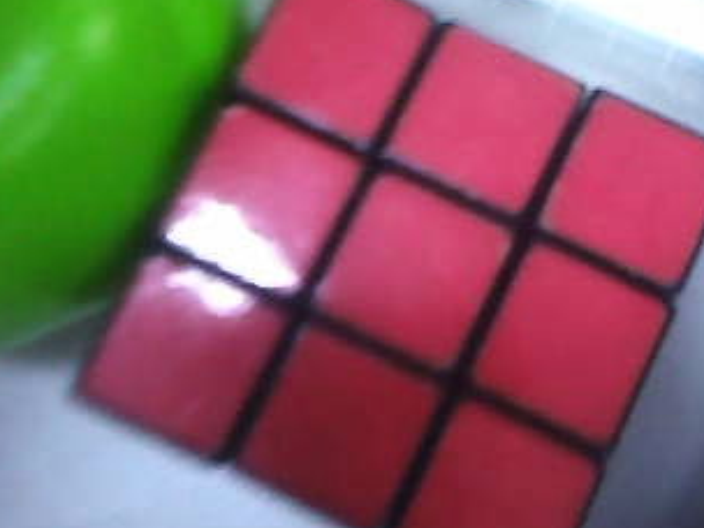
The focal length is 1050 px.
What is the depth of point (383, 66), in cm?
12.0
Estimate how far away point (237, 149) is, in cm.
11.8
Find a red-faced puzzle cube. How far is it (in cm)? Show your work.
Pixel: (429, 244)
Edges: (191, 168), (638, 388)
Size in the image = √((638 − 191)² + (388 − 168)²) = 498 px
True size ≈ 5.5 cm
Depth = focal length × true size / size in the image = 1050 × 5.5 / 498 = 11.6 cm
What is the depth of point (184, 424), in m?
0.11
